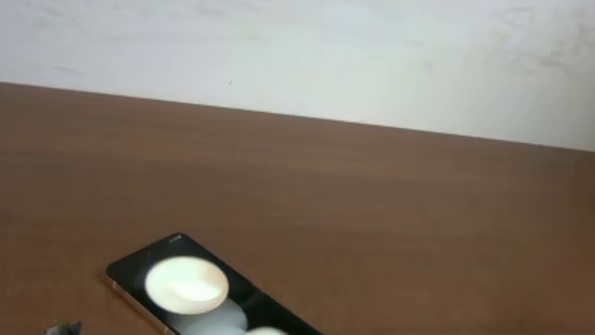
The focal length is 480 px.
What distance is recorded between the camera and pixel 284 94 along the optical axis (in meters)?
0.64

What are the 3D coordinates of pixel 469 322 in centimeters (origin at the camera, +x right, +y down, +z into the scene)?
(13.5, 12.1, 36.8)

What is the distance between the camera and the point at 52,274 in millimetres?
322

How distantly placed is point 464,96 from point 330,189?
0.32m

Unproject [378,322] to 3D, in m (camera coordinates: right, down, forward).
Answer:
(0.060, 0.114, 0.348)

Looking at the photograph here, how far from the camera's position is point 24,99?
53.3 centimetres

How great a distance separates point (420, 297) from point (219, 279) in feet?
0.53

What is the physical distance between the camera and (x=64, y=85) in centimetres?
57.5

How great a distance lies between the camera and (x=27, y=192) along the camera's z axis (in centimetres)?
39.3

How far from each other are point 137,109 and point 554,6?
1.865ft

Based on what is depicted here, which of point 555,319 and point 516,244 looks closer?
point 555,319

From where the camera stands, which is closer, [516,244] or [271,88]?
[516,244]

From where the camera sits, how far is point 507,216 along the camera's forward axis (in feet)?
1.77

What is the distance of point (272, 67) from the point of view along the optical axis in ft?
2.03

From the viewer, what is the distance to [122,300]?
12.47 inches

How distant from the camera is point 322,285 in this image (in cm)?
37.2

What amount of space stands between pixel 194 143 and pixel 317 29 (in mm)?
215

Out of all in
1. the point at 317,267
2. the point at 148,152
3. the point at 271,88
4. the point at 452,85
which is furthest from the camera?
the point at 452,85

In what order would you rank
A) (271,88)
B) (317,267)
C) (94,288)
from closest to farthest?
(94,288)
(317,267)
(271,88)

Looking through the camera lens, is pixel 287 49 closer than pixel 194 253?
No

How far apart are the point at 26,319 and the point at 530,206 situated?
531 millimetres

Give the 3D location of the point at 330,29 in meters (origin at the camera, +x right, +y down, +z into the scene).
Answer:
(0.042, -0.172, 0.611)

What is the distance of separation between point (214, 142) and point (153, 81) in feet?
0.41
